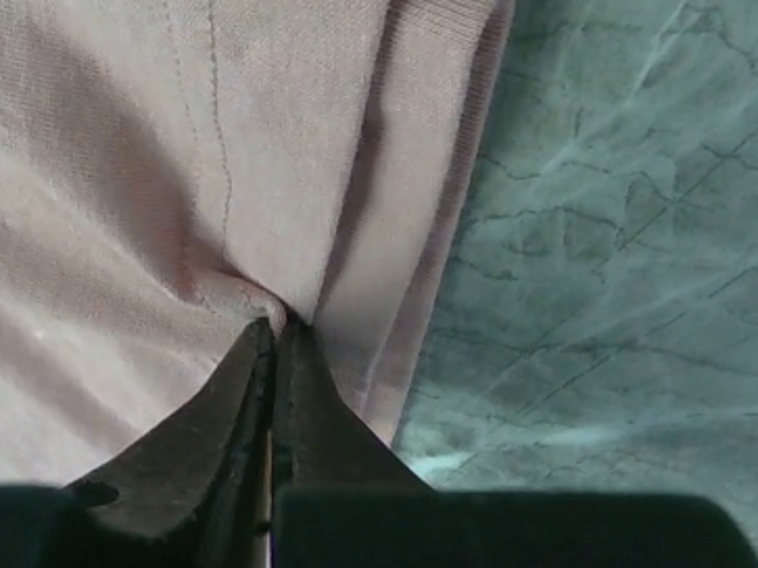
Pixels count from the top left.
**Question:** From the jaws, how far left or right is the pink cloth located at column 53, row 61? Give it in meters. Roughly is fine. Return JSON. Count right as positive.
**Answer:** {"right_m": -0.04}

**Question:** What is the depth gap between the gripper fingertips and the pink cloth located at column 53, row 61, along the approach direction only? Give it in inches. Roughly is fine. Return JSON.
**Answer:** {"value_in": 1}

